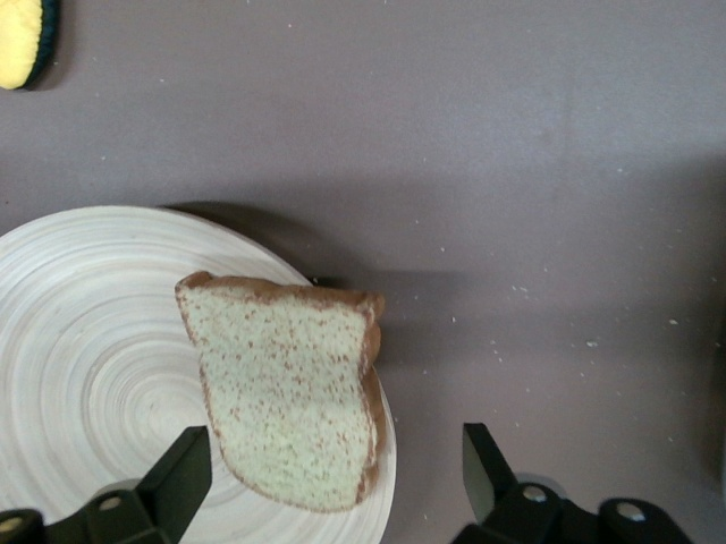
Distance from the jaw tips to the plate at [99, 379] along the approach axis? approximately 13.0 cm
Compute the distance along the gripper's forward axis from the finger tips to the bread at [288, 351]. approximately 6.3 cm
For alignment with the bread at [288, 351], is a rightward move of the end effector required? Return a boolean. false
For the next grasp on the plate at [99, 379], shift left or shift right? left
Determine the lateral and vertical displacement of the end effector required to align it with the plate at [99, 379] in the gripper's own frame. left 16.8 cm, down 2.7 cm
